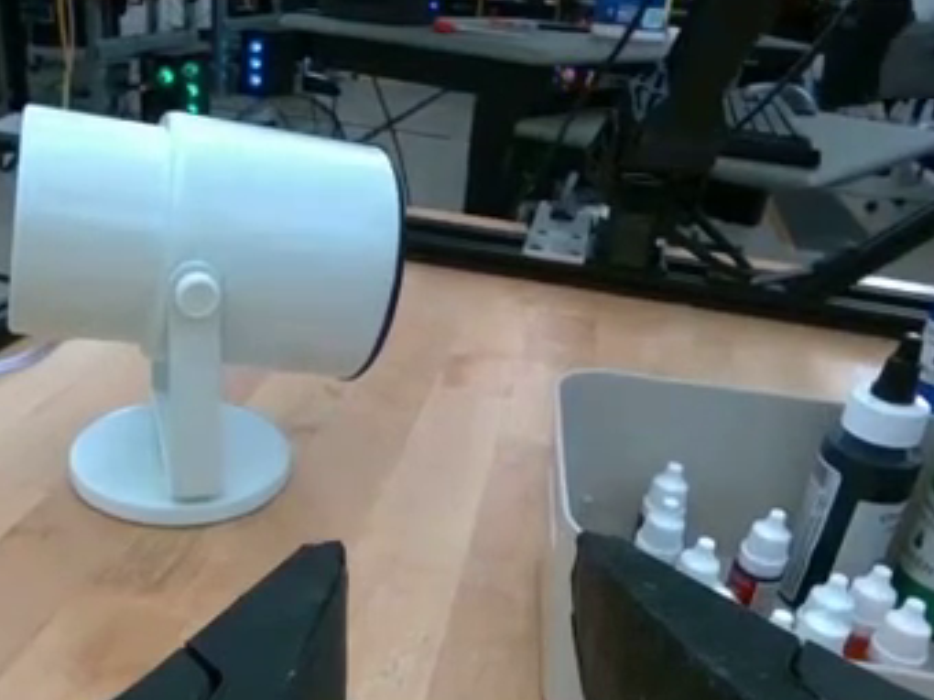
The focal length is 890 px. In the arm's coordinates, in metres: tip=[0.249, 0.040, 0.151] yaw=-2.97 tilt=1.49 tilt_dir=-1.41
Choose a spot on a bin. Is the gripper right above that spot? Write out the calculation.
Bin: pixel (605, 465)
Spot straight below the gripper: below the image
Error right in the image ≈ 0.102 m
Error up in the image ≈ 0.249 m
Image right, in the arm's axes = (cos(yaw), sin(yaw)) = (cos(-2.97), sin(-2.97)) = (-0.985, -0.171)
Image up, in the arm's axes = (-sin(yaw), cos(yaw)) = (0.171, -0.985)
Move = error right * image right + error up * image up = 0.102 * (-0.985, -0.171) + 0.249 * (0.171, -0.985) = (-0.058, -0.263) m
Goal = tip + move = (0.249, 0.040) + (-0.058, -0.263) = (0.191, -0.223) m
Distance to move = sqrt((-0.058)^2 + (-0.263)^2) = 0.269 m
Lined up (within 0.02 m)? 0.269 >= 0.02, so no
